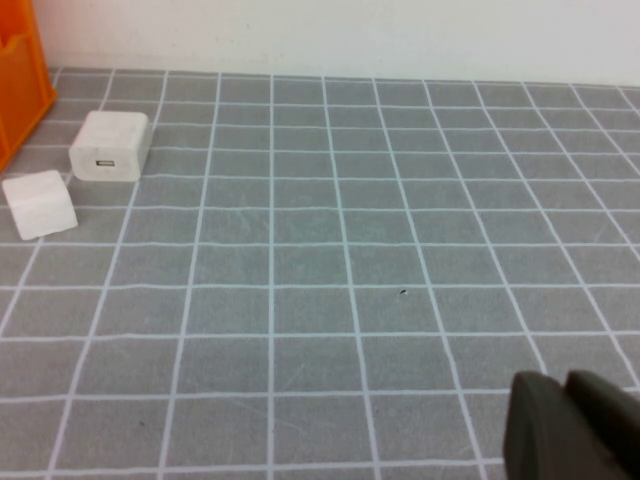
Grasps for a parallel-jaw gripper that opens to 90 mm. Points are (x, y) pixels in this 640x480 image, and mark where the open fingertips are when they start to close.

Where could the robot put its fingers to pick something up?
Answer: [[66, 153], [166, 155]]

